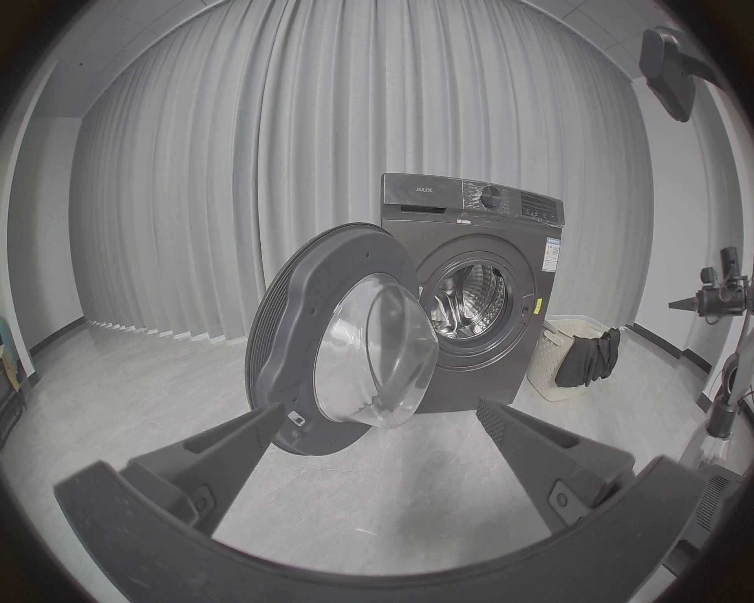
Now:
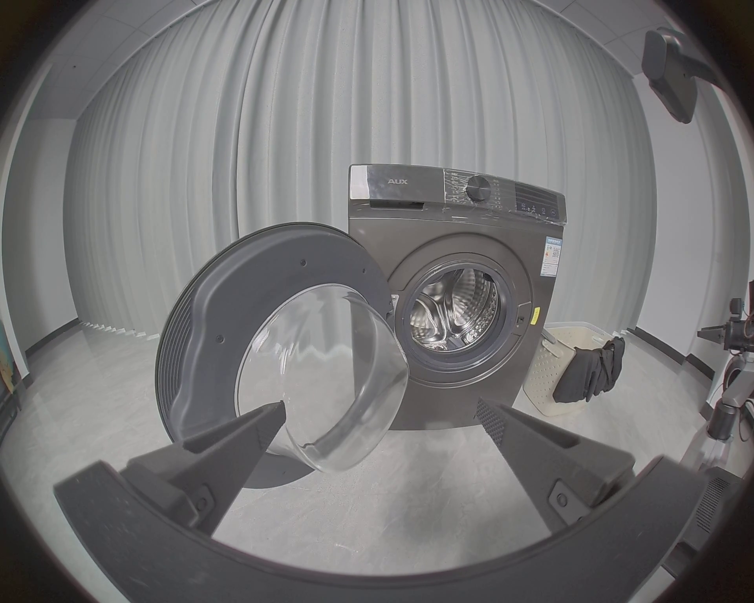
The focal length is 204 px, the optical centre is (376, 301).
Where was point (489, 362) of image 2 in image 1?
[499, 346]
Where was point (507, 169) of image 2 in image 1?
[511, 174]
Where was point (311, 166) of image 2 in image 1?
[331, 169]
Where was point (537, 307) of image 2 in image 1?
[539, 299]
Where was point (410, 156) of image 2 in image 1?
[422, 161]
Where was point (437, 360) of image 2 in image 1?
[453, 346]
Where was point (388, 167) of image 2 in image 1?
[416, 177]
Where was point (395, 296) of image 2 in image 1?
[420, 287]
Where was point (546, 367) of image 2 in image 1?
[548, 355]
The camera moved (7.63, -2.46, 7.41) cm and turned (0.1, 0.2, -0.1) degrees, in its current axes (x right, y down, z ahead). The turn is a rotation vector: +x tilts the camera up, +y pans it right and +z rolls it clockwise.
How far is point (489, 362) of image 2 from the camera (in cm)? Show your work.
Same point in image 1: (499, 346)
Lens distortion: too large to triangulate
Depth by eye ≈ 57.1 cm
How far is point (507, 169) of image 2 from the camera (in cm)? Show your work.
Same point in image 1: (511, 174)
Lens distortion: too large to triangulate
Depth by eye ≈ 83.1 cm
